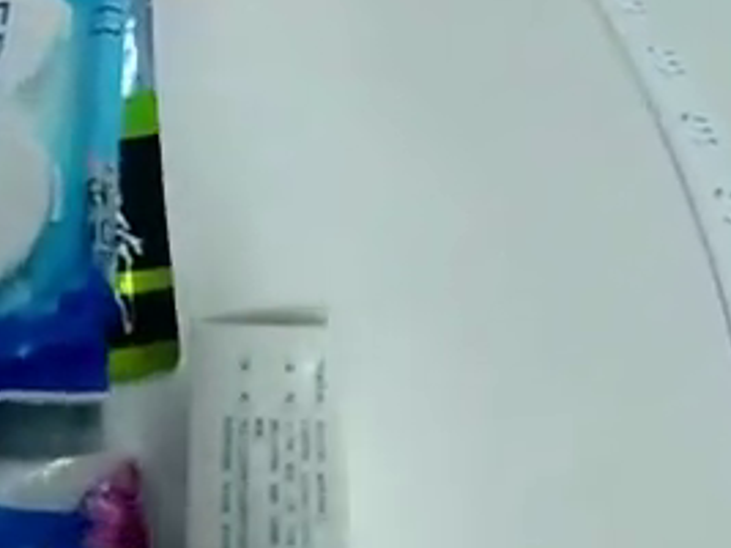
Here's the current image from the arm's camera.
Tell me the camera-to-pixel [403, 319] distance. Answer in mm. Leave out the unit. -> 178
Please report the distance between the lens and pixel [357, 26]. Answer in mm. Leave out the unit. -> 216
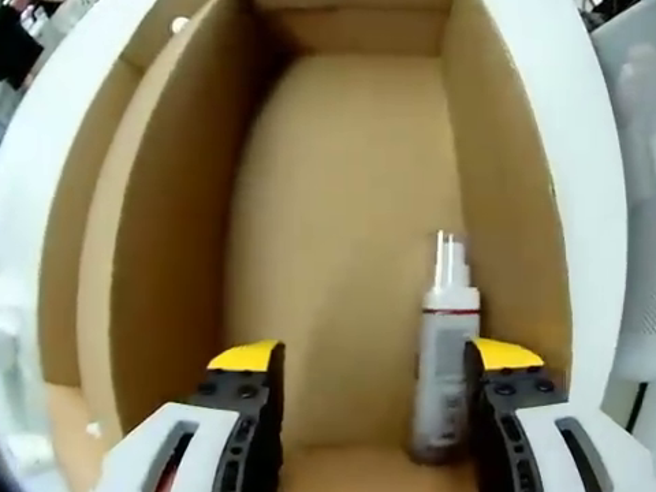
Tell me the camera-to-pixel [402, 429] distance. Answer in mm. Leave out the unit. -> 140
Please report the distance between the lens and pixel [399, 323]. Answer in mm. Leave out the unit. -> 155
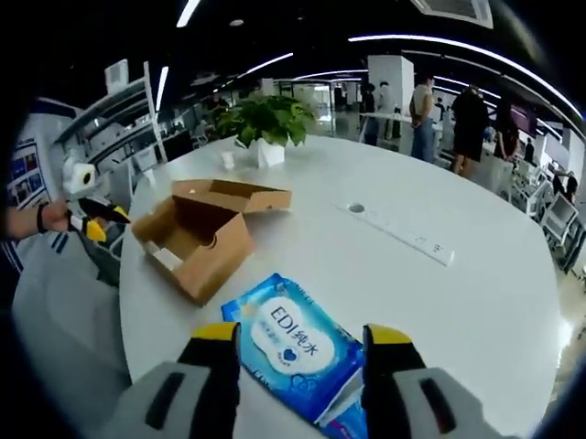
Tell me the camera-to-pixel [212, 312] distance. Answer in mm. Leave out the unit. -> 273
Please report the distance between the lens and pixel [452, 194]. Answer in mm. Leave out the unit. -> 492
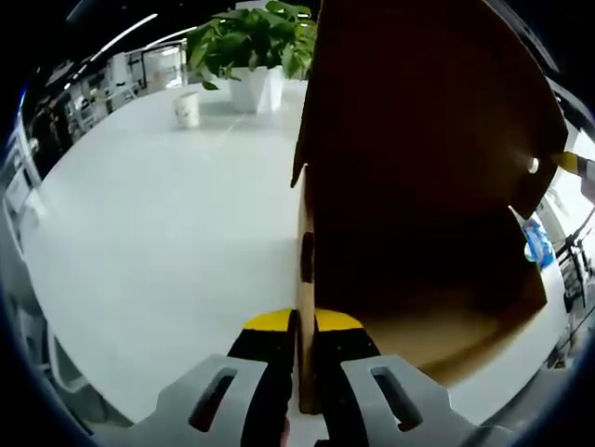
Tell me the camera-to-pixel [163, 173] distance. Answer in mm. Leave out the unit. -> 266
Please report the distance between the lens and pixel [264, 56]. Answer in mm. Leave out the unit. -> 303
